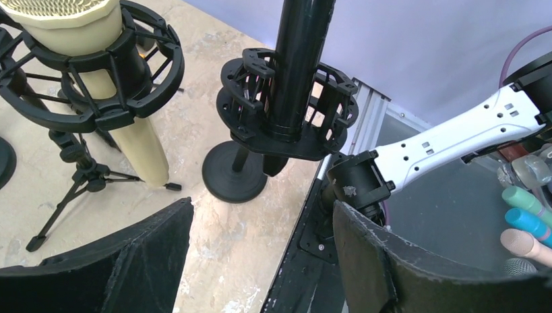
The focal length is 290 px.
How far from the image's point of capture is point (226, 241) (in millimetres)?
445

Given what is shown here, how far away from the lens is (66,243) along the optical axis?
1.277ft

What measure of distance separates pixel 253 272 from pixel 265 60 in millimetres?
337

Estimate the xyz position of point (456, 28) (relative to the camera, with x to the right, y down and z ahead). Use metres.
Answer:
(0.312, -0.220, 0.493)

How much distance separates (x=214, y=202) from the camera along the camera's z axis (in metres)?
0.465

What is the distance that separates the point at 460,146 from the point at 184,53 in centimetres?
50.2

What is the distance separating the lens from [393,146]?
384mm

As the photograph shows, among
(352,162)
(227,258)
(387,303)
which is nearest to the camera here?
(387,303)

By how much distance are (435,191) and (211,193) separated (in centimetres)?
44.5

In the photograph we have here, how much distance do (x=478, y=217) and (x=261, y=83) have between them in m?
0.594

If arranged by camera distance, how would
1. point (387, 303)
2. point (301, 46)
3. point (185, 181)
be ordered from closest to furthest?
1. point (387, 303)
2. point (301, 46)
3. point (185, 181)

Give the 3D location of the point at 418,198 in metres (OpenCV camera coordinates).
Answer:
(0.280, 0.083, 0.564)

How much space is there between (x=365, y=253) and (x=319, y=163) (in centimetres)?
45.7

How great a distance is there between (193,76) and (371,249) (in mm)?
535

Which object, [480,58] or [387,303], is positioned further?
[480,58]

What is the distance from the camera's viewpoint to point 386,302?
77 millimetres

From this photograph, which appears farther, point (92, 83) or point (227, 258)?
point (227, 258)

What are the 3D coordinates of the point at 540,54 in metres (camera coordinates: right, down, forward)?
(0.447, -0.171, 0.481)

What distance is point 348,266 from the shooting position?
113 millimetres

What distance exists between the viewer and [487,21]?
1.532ft

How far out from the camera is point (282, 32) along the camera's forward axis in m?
0.190

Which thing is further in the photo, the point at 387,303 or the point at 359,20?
the point at 359,20

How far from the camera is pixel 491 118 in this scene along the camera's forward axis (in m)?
0.344
